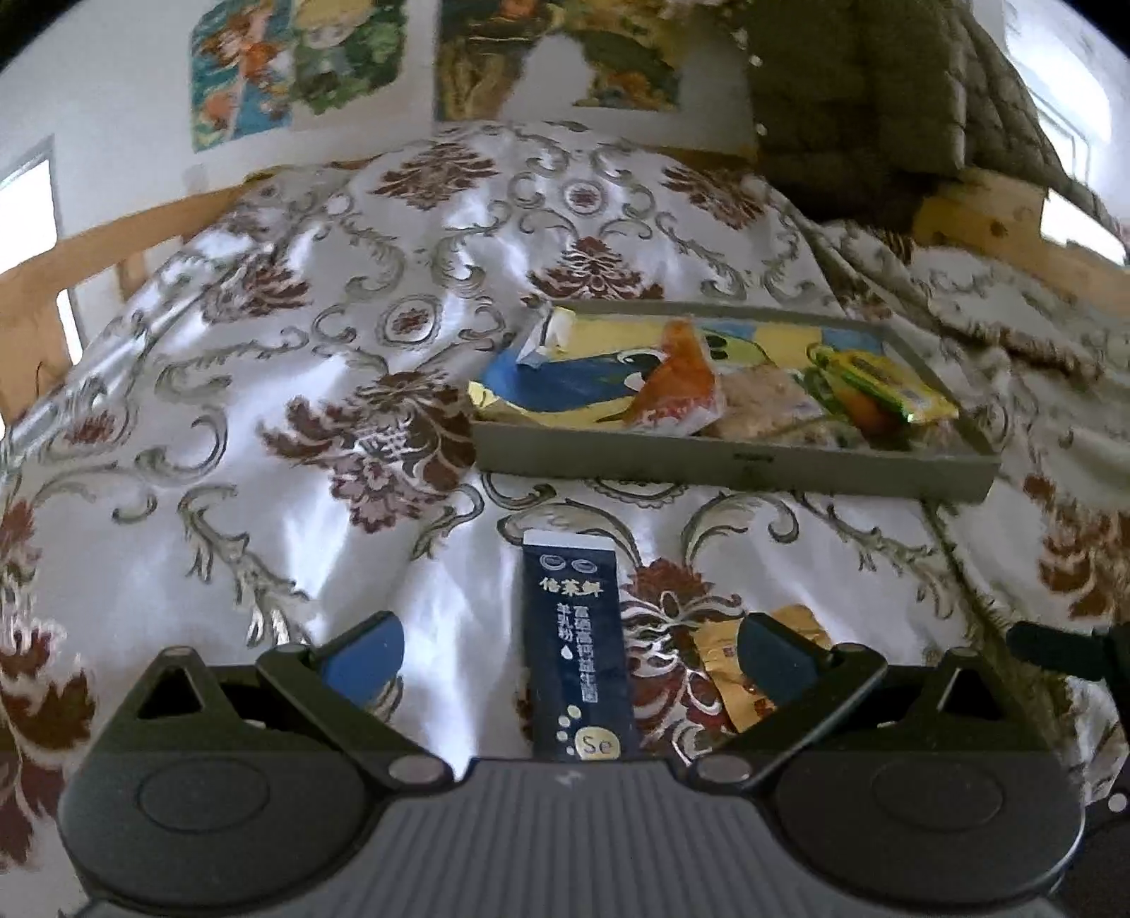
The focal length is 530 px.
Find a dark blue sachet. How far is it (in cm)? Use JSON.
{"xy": [581, 647], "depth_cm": 20.6}
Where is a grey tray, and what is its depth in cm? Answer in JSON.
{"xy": [735, 470], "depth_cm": 29.5}
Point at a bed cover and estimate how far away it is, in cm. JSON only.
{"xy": [283, 396], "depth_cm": 31.8}
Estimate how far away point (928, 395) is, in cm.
29.7
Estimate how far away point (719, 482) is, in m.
0.301
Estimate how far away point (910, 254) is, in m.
0.523
